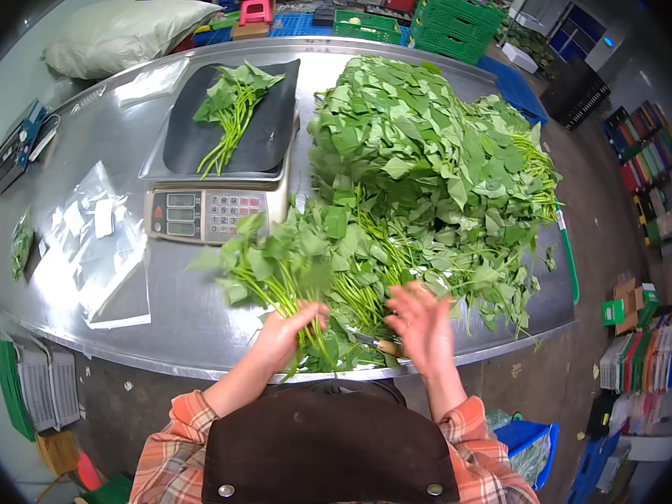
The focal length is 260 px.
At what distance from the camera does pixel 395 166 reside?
374 mm

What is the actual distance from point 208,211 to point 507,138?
66.3cm

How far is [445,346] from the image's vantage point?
0.326m

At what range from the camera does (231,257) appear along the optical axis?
41.0cm

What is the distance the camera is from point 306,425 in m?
0.209

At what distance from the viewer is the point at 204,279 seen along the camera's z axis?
18.89 inches

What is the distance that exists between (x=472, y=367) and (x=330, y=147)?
144.4 centimetres

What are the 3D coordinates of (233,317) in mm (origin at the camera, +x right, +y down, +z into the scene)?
(-203, 129, 473)

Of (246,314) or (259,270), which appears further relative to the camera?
(246,314)

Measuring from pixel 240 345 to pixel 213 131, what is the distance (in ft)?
1.460

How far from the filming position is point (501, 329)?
52.4 centimetres

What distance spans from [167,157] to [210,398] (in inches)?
17.74

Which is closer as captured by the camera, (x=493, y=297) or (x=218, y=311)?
(x=218, y=311)

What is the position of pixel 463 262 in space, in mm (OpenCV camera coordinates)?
(294, 23, 548)

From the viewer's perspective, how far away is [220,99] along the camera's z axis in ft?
1.448

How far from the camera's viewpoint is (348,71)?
0.443 m

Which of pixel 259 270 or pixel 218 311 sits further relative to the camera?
pixel 218 311

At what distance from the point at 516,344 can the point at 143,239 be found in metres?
0.919

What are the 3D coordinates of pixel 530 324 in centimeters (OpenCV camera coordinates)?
(53.9, 20.1, 54.5)

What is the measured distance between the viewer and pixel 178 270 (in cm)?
47.6

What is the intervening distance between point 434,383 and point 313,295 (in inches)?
8.74
